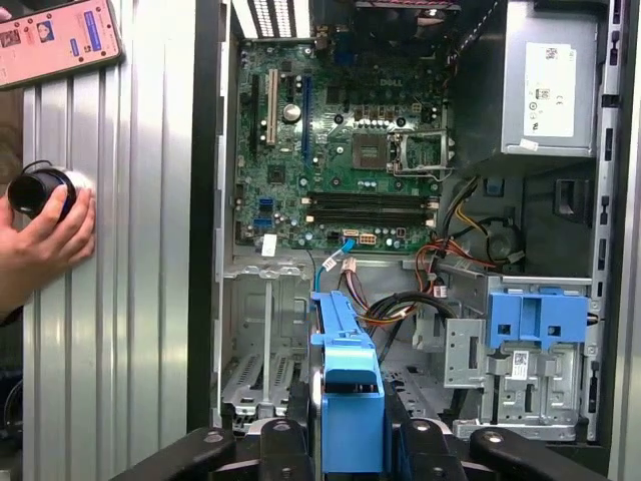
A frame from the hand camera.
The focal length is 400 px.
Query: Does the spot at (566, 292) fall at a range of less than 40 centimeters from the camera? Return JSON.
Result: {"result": true}
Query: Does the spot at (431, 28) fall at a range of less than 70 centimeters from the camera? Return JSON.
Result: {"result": true}
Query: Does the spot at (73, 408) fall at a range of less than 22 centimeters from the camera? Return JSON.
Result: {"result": false}
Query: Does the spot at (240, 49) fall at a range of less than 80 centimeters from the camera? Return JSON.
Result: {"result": true}
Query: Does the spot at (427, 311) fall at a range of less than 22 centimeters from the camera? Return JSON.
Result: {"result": false}
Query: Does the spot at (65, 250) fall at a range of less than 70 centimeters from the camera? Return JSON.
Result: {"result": true}
